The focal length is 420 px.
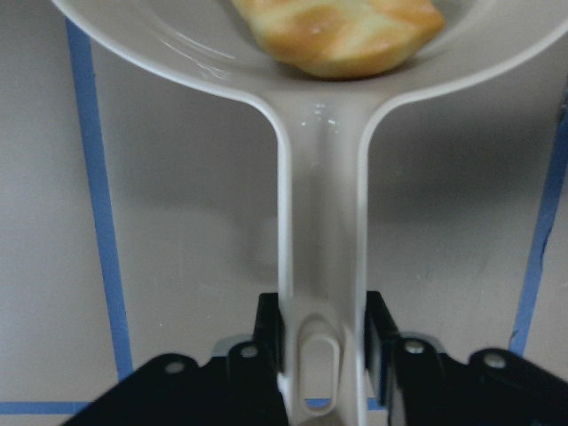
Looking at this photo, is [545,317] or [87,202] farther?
[545,317]

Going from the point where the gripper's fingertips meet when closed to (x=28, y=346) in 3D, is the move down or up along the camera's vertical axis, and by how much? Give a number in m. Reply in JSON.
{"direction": "down", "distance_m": 0.039}

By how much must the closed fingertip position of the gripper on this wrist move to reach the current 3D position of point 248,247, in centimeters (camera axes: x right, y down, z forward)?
(-3.5, -2.0, 6.5)

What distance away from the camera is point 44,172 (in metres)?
0.208

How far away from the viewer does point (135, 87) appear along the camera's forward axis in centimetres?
19.7

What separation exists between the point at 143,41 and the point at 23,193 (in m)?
0.111

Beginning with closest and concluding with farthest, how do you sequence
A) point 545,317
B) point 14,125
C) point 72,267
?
point 14,125 → point 72,267 → point 545,317

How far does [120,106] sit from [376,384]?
0.546ft

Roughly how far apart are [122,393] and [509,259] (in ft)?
0.700

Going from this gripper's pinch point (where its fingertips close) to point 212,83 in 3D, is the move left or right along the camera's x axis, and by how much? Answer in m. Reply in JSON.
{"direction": "left", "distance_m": 0.039}

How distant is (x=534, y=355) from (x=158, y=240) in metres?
0.234

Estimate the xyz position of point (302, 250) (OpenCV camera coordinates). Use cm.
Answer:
(0.4, 1.4, 14.9)

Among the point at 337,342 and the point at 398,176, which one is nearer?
the point at 337,342

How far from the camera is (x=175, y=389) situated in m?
0.098

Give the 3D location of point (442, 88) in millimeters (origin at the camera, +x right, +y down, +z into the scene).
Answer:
(53, -43, 145)

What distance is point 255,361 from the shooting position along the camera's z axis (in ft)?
0.344

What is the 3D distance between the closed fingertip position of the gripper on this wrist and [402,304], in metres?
0.097

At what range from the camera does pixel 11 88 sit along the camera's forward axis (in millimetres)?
195

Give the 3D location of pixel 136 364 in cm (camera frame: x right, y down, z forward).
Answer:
(-9.2, 9.0, 24.5)

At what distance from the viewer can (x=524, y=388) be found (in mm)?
93

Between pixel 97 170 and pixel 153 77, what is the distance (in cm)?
5.5

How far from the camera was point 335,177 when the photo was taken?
149mm

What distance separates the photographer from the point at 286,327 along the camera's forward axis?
0.465ft

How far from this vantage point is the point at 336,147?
0.148 meters

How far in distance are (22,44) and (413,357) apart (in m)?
0.209

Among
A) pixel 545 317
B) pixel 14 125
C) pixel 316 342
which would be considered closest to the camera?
pixel 316 342

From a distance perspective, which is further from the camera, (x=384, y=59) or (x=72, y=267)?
(x=72, y=267)
